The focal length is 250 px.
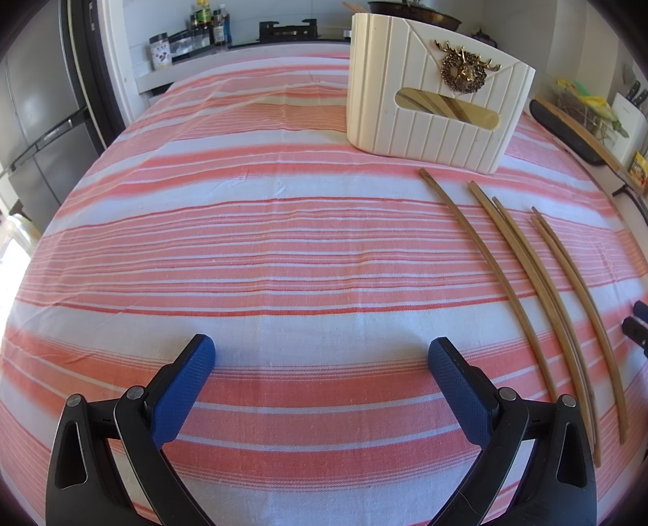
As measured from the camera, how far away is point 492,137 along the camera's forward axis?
0.170 m

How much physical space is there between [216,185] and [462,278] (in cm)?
17.9

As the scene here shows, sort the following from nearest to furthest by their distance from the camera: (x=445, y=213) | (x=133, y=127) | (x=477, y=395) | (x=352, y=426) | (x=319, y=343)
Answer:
(x=477, y=395) → (x=352, y=426) → (x=319, y=343) → (x=445, y=213) → (x=133, y=127)

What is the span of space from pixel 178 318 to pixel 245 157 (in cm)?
14.5

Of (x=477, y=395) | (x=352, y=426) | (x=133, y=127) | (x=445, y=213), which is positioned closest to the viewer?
(x=477, y=395)

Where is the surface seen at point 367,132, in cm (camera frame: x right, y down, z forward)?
(3.7, -10.9, 19.1)

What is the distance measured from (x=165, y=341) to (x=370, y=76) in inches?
8.61

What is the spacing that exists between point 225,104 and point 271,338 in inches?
12.96

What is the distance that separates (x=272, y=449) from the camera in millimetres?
82

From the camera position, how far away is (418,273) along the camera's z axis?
13.4cm

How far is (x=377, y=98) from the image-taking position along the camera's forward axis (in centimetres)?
16.4

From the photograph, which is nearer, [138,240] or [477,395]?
[477,395]

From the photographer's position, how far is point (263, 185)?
6.82 inches

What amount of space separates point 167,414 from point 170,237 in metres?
0.118

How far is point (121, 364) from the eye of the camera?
0.312ft

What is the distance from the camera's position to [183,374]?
0.251 feet

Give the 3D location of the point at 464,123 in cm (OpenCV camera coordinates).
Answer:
(11.8, -11.7, 16.6)

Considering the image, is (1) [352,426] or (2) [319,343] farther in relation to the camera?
(2) [319,343]

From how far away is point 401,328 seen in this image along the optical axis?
0.116m

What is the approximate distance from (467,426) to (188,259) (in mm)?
159

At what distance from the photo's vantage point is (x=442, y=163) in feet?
0.665

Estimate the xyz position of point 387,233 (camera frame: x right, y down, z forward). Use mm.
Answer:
(38, -18, 150)

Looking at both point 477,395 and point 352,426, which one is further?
point 352,426
